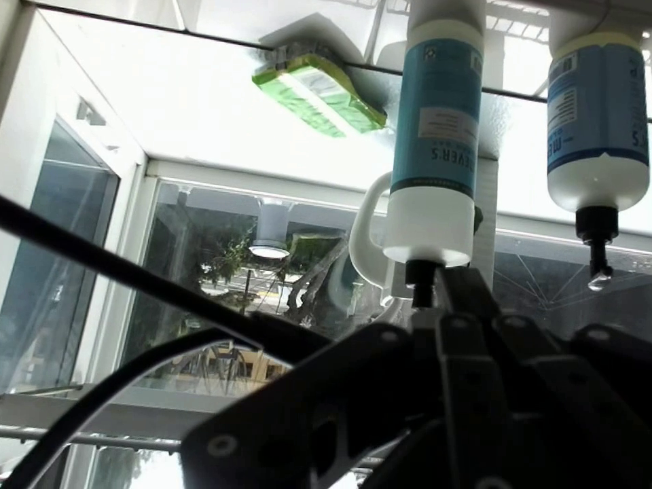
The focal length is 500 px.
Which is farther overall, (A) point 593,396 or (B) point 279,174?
(B) point 279,174

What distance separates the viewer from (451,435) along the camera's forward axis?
0.255 ft

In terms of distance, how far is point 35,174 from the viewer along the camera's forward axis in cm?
44.5

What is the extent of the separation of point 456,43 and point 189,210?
1.612ft

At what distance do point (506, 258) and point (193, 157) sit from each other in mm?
482

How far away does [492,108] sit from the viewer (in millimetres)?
455

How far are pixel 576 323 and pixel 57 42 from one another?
0.75 meters

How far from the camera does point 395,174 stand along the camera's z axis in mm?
342

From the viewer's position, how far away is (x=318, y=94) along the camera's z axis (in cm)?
43.3

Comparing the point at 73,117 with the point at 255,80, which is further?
the point at 73,117

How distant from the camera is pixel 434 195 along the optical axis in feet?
1.05

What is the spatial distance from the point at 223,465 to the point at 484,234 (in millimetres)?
470

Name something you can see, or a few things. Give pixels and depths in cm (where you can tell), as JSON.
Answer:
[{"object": "green packet", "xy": [320, 94], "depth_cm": 43.3}, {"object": "black cable", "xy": [96, 255]}]

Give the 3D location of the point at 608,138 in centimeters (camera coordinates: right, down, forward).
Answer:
(18.7, -7.0, 31.7)

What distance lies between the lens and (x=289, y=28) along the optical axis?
1.280ft

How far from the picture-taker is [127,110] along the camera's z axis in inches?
21.87

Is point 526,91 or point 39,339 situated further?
point 39,339

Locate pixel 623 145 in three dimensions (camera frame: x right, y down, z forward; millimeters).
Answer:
(195, -66, 315)
